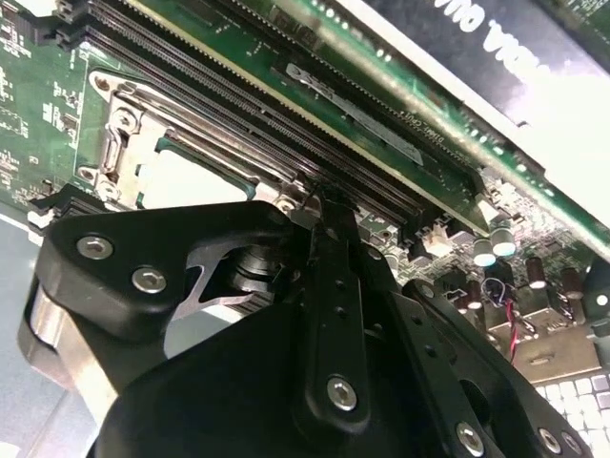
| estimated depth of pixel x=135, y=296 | 2.6 in |
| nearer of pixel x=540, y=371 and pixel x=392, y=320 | pixel x=392, y=320 |
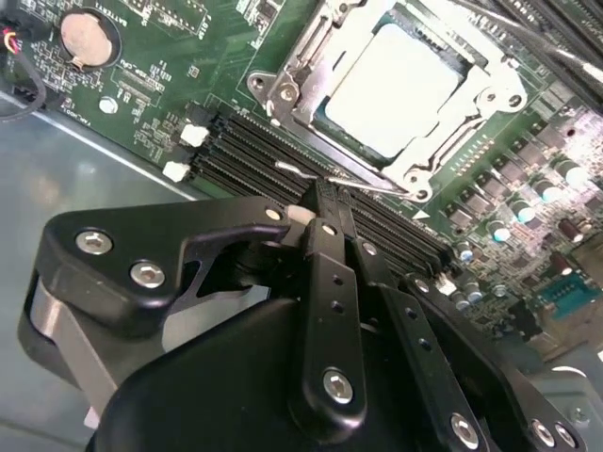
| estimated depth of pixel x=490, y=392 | 3.5 in |
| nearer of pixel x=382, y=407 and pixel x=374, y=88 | pixel x=382, y=407 |
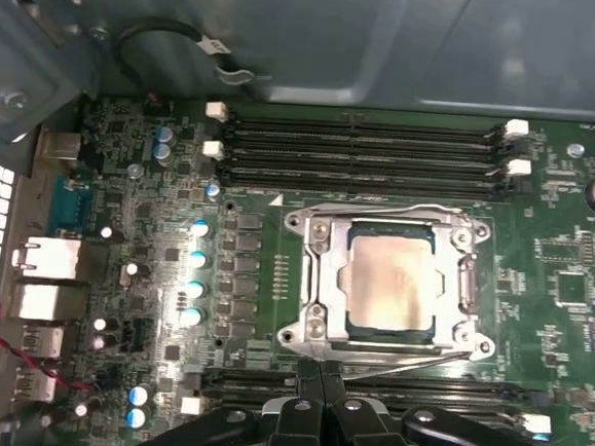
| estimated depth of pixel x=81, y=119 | 8.2 in |
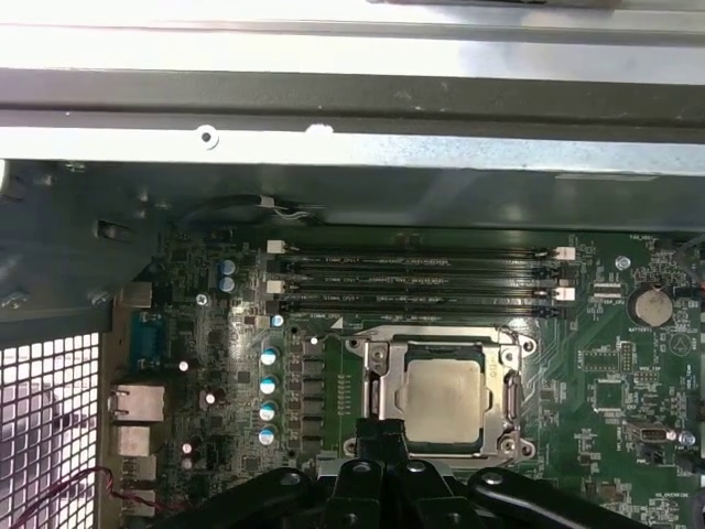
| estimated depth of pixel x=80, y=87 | 3.4 in |
